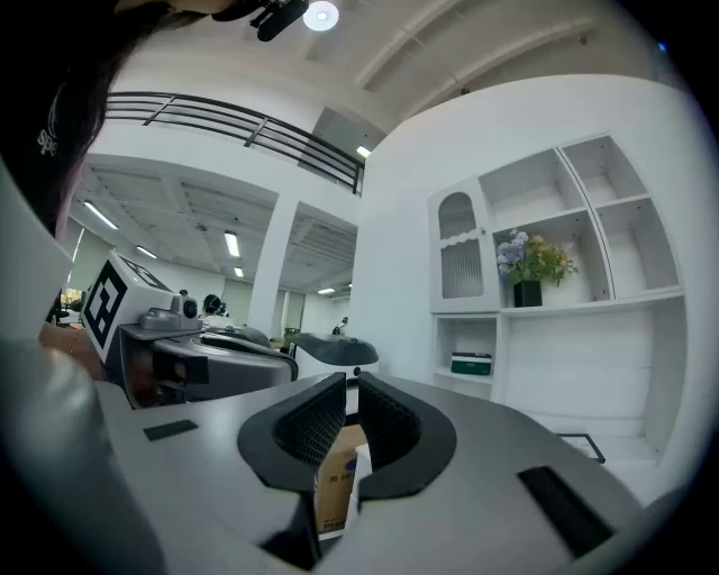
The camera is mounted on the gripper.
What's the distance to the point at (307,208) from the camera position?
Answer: 1.78m
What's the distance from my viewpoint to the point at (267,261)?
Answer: 1.41m
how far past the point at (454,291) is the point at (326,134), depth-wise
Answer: 2.49m
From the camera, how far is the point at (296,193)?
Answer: 1.64m
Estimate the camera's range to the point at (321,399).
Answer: 0.08m
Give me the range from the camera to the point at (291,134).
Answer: 1.89m
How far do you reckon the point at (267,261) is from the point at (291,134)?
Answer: 2.07m
